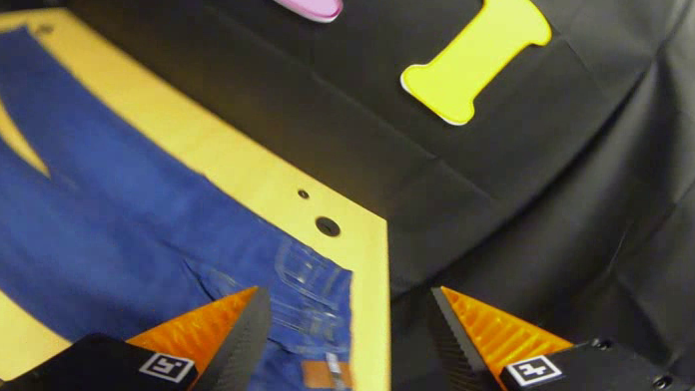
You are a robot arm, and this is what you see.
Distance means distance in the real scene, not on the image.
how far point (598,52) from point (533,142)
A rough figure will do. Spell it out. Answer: thirty-one centimetres
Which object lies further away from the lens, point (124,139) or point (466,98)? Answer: point (466,98)
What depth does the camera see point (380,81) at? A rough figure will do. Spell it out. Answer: fifty-seven centimetres
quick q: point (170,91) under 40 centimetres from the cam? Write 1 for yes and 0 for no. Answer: 0
